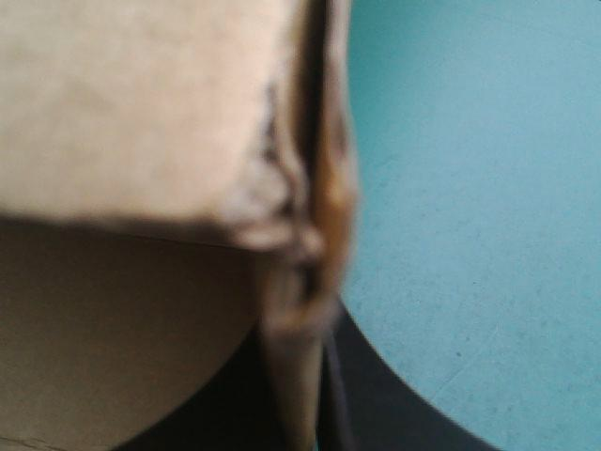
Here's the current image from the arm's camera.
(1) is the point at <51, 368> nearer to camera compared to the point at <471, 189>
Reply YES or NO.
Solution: YES.
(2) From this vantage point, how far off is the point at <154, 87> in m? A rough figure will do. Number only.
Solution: 0.19
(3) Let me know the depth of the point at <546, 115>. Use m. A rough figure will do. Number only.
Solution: 0.31
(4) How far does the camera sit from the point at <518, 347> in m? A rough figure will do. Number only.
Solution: 0.24
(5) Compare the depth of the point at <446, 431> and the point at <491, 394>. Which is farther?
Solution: point at <491, 394>
